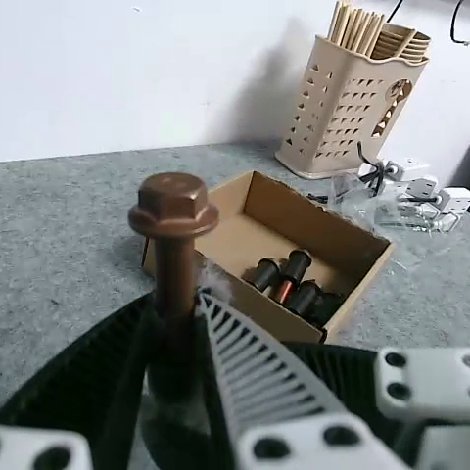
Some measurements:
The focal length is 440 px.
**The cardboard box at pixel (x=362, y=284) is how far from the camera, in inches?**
Roughly 12.0 inches from the viewpoint.

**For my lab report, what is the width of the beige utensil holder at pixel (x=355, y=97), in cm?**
roughly 13.2 centimeters

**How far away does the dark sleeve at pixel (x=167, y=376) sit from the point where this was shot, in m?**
The dark sleeve at pixel (x=167, y=376) sits about 0.124 meters away.

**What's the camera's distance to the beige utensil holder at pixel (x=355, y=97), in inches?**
It's 19.9 inches away.

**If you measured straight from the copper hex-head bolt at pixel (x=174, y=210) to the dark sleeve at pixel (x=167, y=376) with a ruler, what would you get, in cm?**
Estimated: 5.0 centimeters.

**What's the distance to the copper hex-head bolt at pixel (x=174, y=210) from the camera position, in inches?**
4.0 inches from the camera.

